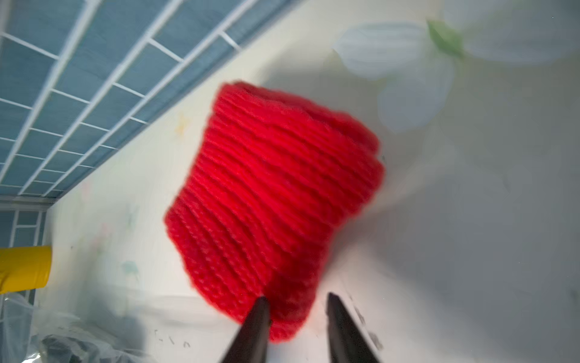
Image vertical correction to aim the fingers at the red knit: Up
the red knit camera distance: 4 inches
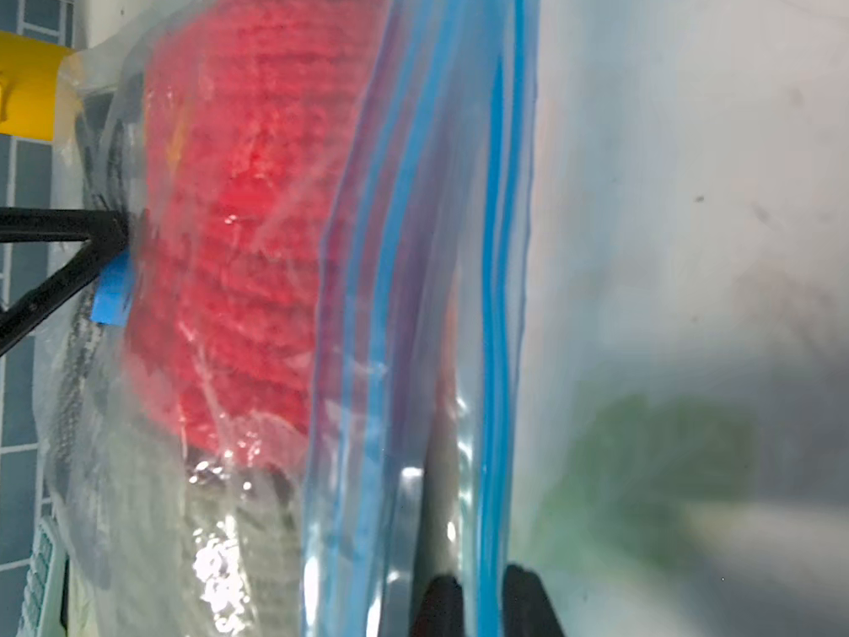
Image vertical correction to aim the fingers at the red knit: Up
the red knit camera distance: 5 inches
